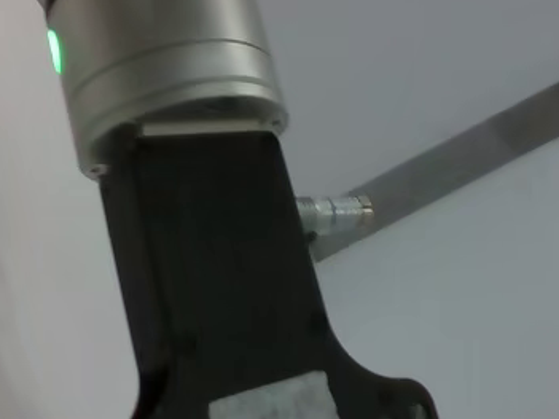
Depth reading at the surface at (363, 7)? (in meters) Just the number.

0.788

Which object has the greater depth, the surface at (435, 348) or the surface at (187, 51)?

surface at (435, 348)

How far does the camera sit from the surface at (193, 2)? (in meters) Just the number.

0.207

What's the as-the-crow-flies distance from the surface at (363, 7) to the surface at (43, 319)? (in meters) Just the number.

0.498

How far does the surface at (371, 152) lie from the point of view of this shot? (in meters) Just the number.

0.914

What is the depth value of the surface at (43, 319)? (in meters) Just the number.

0.363

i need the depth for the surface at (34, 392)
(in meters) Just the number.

0.321

